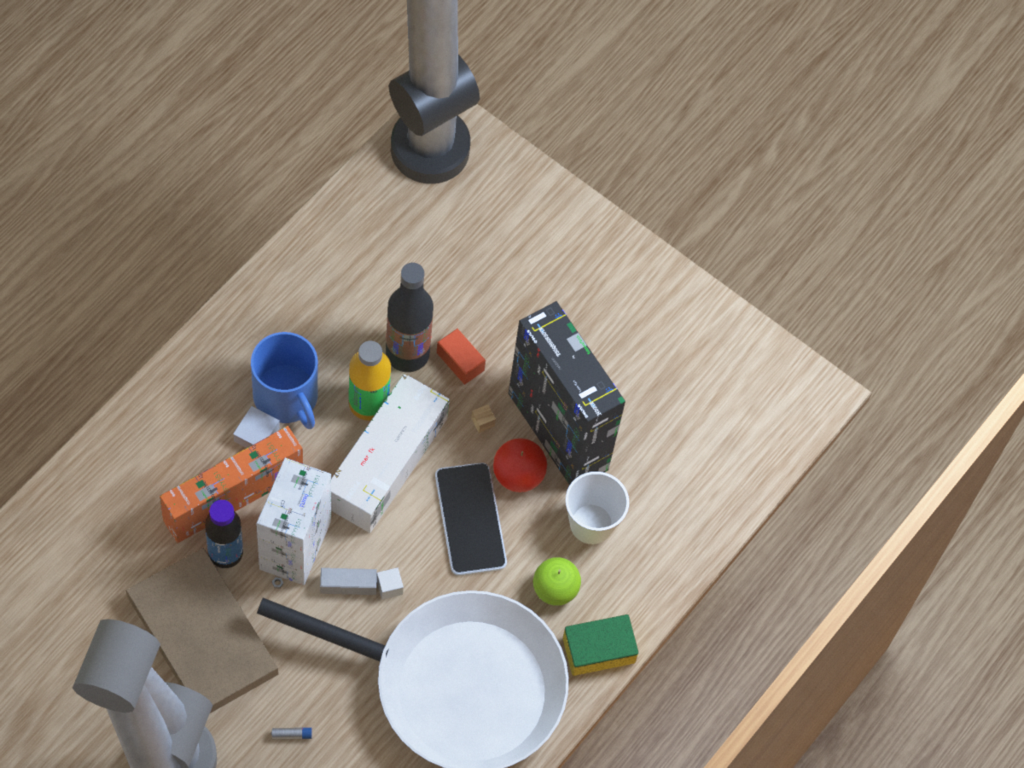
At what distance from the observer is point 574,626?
3.30 meters

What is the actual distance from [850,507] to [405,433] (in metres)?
1.10

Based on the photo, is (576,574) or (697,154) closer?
(576,574)

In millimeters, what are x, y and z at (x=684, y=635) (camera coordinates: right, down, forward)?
(275, 399, 4099)

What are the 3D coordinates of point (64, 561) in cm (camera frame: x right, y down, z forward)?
(-57.8, 22.9, 333.0)

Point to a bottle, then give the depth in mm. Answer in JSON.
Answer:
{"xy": [224, 535], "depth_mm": 3246}

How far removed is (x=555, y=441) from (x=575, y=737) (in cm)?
39.0

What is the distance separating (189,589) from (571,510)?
50.5 cm

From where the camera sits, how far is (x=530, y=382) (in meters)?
3.36

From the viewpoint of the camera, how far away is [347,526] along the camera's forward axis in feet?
11.08

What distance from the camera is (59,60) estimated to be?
4.48 m

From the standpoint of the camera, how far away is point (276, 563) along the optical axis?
330.1 cm

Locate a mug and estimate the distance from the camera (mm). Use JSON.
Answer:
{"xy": [285, 378], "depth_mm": 3457}

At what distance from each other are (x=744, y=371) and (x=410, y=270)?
1.696ft

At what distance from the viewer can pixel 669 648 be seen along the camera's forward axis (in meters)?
4.09

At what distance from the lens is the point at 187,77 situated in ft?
14.70

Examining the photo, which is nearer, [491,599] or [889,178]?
[491,599]

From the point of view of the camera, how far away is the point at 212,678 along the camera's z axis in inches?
127.82
